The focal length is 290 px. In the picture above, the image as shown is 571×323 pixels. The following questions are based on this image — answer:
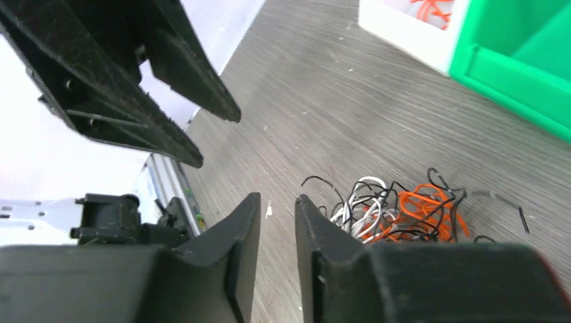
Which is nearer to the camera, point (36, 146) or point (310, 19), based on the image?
point (310, 19)

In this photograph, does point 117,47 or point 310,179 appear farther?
point 310,179

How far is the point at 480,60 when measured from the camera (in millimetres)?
190

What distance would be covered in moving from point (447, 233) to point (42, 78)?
0.26m

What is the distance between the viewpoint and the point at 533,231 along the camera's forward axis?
0.18 metres

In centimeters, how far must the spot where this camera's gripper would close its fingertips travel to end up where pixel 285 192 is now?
19.2

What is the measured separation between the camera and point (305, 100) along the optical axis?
1.202ft

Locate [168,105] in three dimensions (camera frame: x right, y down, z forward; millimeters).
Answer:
(-250, -130, 637)

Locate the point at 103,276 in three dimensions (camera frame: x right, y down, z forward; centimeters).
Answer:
(-1.9, 1.2, 3.1)

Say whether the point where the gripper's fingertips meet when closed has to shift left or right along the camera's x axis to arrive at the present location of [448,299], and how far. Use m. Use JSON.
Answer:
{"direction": "right", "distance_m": 0.020}

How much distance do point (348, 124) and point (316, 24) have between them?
0.18 m

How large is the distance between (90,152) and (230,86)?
1.126ft

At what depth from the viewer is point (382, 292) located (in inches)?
1.41

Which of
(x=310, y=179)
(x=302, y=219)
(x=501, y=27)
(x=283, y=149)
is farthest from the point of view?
(x=283, y=149)

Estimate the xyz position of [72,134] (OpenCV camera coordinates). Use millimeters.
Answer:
(-418, -62, 575)

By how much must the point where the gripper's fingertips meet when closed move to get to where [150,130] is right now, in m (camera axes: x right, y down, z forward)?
(-0.072, -0.038, 0.016)

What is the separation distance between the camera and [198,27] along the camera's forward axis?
585 millimetres

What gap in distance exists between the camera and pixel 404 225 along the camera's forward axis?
229 mm

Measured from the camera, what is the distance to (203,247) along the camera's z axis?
78 mm

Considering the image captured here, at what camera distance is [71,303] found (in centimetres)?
3.0

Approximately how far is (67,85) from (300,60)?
0.30m

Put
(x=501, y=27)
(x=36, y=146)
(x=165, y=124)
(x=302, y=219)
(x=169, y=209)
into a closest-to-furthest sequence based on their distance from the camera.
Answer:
(x=302, y=219)
(x=165, y=124)
(x=501, y=27)
(x=169, y=209)
(x=36, y=146)

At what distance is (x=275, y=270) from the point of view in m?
0.31

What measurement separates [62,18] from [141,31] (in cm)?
5.9

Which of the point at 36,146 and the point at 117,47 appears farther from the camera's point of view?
the point at 36,146

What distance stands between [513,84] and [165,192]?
0.54m

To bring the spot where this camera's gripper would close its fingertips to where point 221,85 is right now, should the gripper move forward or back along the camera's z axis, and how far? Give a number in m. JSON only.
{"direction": "forward", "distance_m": 0.039}
